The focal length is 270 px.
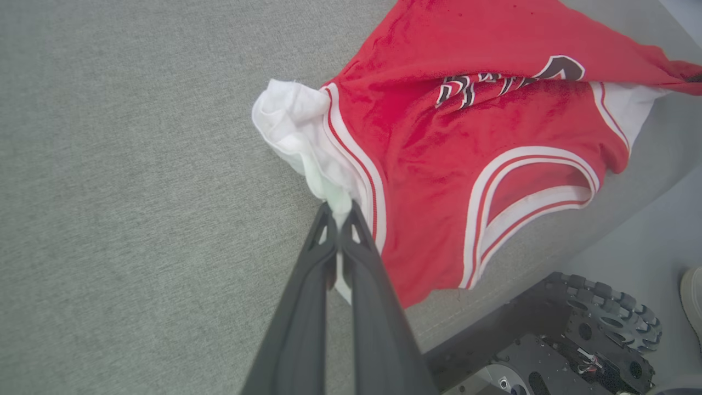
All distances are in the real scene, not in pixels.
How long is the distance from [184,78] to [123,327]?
0.172 meters

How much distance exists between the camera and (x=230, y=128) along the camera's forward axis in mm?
193

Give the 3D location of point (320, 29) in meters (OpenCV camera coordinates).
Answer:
(-0.026, -0.140, 0.233)

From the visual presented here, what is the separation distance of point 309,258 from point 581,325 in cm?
50.4

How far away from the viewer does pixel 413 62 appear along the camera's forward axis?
0.232 metres

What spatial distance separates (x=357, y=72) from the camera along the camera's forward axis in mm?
218

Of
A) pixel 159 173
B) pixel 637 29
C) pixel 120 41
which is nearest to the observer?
pixel 159 173

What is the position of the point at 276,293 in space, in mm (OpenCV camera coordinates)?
(-48, 67, 173)

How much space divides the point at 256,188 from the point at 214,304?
0.077 meters

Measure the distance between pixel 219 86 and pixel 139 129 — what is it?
2.47 inches

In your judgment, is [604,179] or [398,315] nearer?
[398,315]

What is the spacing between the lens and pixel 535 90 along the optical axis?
25.5cm

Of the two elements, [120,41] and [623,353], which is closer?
[120,41]

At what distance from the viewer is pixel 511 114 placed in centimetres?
24.2

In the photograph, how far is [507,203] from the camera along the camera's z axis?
0.719 ft

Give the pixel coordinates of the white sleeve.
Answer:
(299, 126)

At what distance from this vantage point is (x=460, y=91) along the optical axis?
230 millimetres

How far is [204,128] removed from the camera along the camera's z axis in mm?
190
